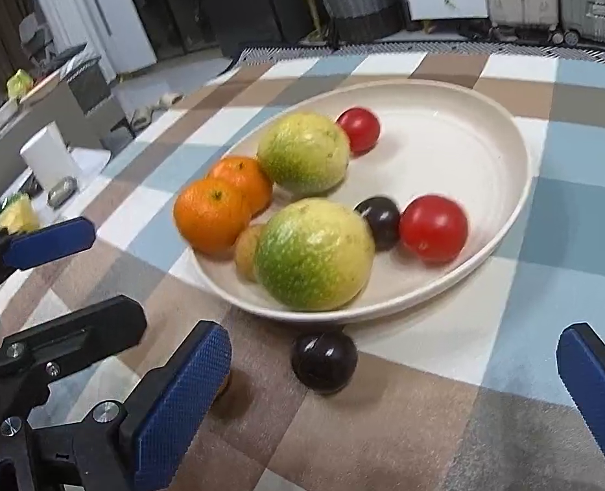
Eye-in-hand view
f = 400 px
the cream plate located at <505, 185> z-depth: 18.4 centimeters
line length the spot at <510, 81> to the dark plum located at <323, 361>: 26.9 centimeters
farther item, the spot at <94, 14> vs the dark plum located at <323, 361>: the spot at <94, 14>
measured depth of the spot at <342, 228>: 15.5 centimeters
more distant of the spot at <563, 166> / the spot at <458, 122>: the spot at <458, 122>
the spot at <126, 74>/the spot at <510, 81> closer to camera: the spot at <510, 81>
the spot at <128, 197> distance from viewpoint: 34.8 centimeters
